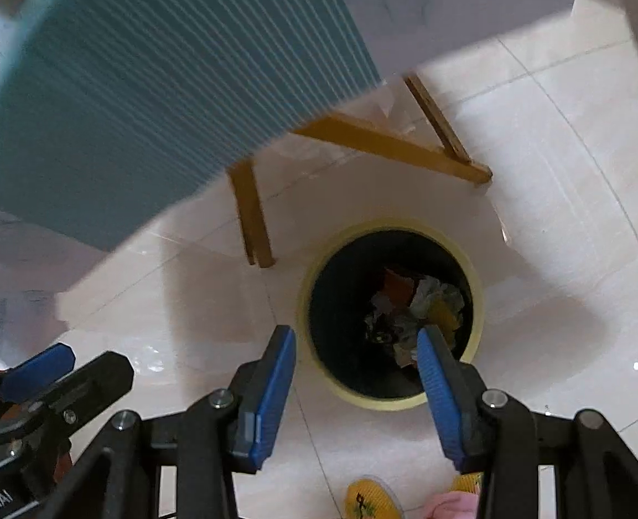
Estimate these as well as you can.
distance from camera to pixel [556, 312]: 49.0 cm
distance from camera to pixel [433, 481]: 52.8 cm
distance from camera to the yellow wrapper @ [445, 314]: 53.2 cm
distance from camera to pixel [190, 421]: 6.9 cm
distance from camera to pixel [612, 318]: 43.4 cm
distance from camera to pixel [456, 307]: 52.6 cm
